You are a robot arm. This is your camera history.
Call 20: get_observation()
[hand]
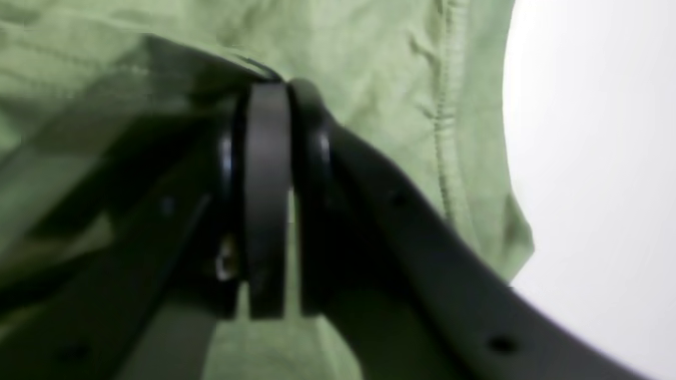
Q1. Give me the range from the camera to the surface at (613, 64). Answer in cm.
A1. 22.2cm.

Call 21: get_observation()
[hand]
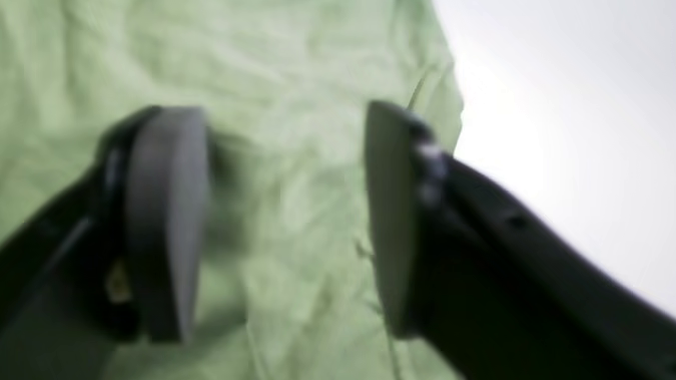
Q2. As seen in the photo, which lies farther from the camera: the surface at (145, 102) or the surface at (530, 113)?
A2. It's the surface at (530, 113).

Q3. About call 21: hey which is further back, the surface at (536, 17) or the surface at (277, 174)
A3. The surface at (536, 17) lies farther out.

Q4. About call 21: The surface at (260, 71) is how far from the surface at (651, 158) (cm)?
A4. 22.5cm or so.

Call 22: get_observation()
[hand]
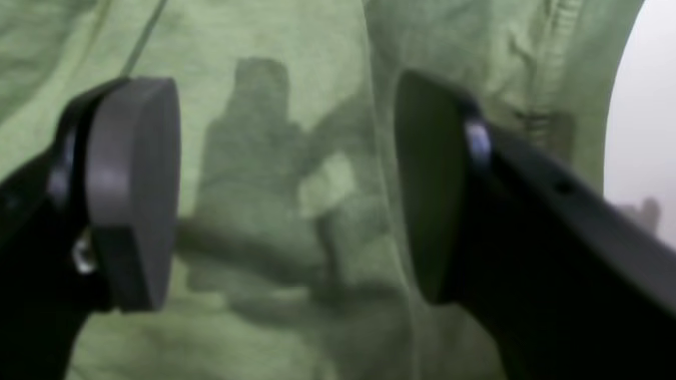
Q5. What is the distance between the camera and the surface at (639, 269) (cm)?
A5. Roughly 6.5cm from the viewpoint.

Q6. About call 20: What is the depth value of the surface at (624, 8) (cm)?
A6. Depth: 22.4cm.

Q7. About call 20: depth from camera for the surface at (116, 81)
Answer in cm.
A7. Close to 13.3cm.

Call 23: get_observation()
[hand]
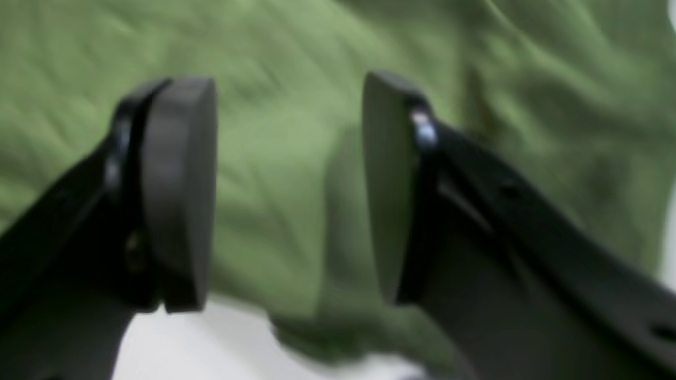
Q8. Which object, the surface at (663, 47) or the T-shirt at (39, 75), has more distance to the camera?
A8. I'd go with the T-shirt at (39, 75).

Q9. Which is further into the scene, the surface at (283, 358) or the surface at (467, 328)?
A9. The more distant is the surface at (283, 358).

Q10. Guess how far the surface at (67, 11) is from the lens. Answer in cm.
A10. 31.7cm or so.

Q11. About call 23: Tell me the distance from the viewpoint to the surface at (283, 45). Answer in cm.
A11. Looks like 27.4cm.

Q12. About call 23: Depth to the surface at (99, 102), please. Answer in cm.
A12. Depth: 29.3cm.

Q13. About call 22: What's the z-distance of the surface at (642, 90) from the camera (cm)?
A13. I'd estimate 20.1cm.

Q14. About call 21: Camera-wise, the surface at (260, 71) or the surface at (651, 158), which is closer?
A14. The surface at (260, 71) is closer to the camera.

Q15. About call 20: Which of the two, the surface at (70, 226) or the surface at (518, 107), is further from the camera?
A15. It's the surface at (518, 107).

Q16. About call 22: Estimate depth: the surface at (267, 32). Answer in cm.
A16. I'd say 19.9cm.

